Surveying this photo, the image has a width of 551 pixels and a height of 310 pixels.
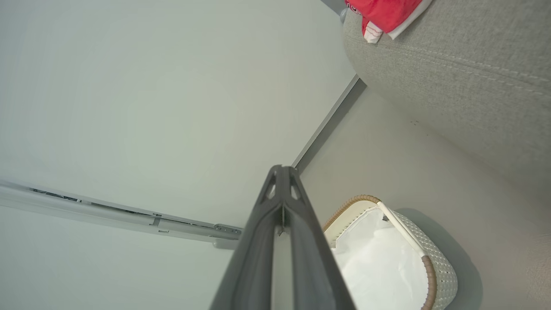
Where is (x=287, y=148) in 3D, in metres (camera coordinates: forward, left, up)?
(0.815, -0.047, 0.020)

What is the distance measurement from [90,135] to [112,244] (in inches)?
14.06

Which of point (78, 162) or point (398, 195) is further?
point (78, 162)

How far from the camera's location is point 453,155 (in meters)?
0.435

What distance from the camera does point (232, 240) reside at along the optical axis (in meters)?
0.914

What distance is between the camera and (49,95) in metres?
0.564

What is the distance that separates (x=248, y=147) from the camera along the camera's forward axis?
2.569ft

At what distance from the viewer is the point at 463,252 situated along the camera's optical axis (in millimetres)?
366

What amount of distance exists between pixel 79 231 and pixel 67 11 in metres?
0.624

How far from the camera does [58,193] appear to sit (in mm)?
737

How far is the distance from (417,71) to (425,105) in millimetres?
46

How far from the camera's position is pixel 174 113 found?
2.195ft

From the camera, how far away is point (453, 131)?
0.816 ft

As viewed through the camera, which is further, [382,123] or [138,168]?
[138,168]

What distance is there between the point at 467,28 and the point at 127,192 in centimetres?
99.9

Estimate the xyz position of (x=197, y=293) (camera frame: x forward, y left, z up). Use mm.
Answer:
(691, 258, -464)

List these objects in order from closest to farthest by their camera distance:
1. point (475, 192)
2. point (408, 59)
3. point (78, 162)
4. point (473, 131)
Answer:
point (473, 131)
point (408, 59)
point (475, 192)
point (78, 162)

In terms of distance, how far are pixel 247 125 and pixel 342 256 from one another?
0.489 metres

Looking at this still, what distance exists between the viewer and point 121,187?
785 millimetres

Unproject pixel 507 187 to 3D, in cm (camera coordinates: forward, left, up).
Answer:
(34.2, -39.7, -5.6)

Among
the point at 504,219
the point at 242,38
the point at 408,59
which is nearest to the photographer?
the point at 408,59

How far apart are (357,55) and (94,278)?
2.842ft
